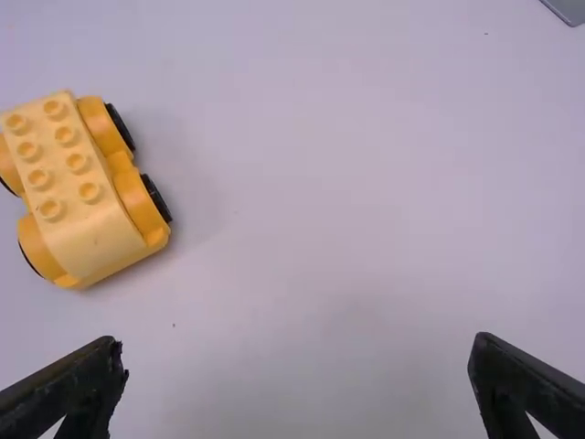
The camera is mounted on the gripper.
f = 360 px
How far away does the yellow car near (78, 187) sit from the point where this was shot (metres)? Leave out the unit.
0.146
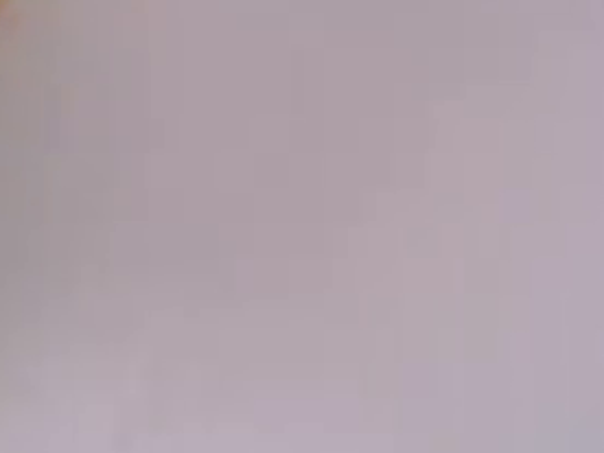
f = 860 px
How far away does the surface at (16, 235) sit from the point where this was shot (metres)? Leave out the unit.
0.252
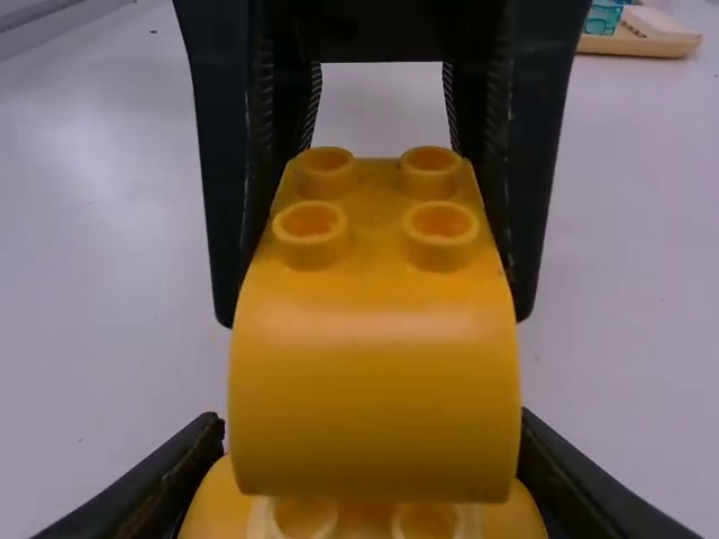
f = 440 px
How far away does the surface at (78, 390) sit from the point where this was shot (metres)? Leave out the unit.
0.119
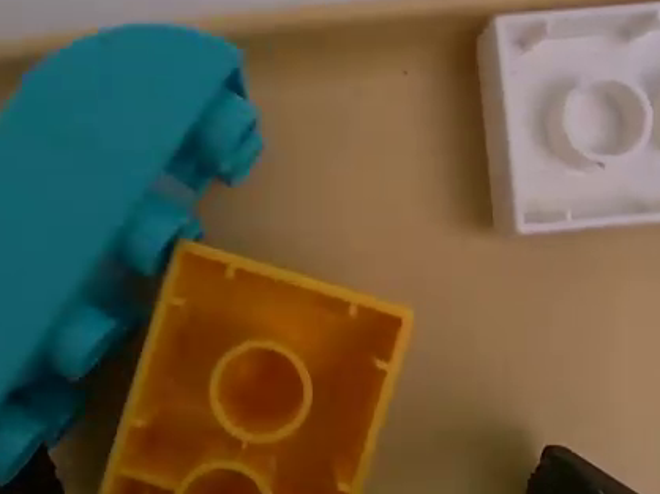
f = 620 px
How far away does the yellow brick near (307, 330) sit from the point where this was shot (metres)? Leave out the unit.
0.083
